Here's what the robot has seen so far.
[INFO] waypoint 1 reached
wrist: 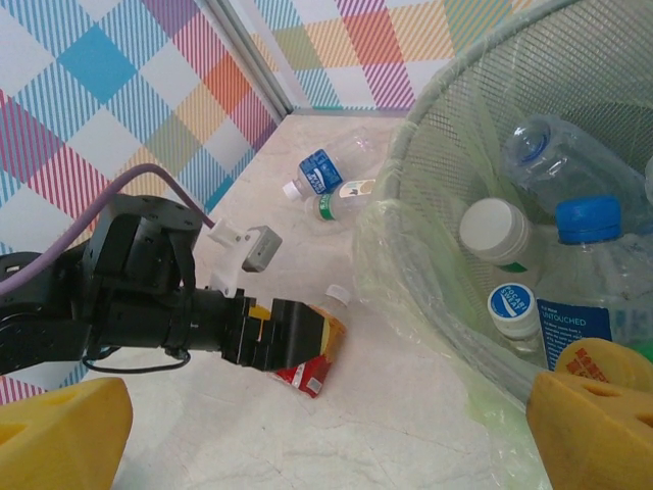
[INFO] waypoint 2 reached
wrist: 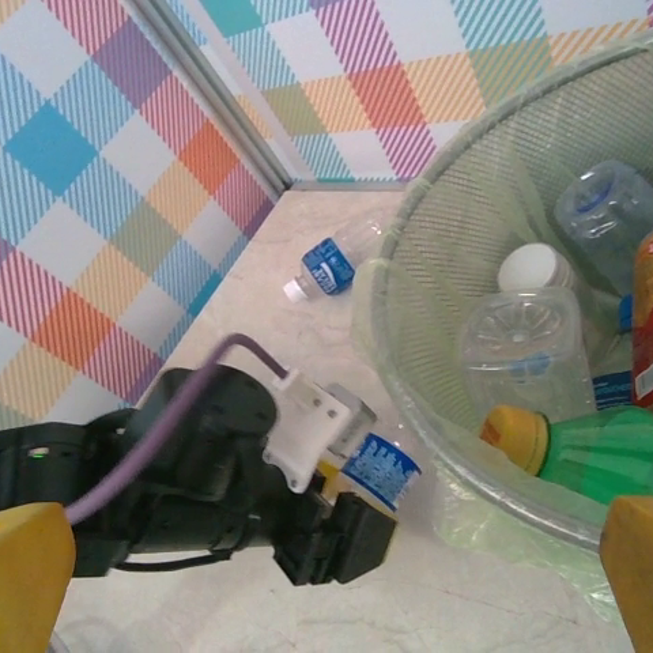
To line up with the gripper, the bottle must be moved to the left in this image.
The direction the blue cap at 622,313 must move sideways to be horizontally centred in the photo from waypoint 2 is left.
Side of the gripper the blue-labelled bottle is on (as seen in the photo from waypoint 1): right
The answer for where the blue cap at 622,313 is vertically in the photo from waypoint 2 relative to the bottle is down.
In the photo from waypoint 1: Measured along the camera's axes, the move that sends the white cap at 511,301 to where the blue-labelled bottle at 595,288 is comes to 1.1 inches right, 0.5 inches up and 1.6 inches back.
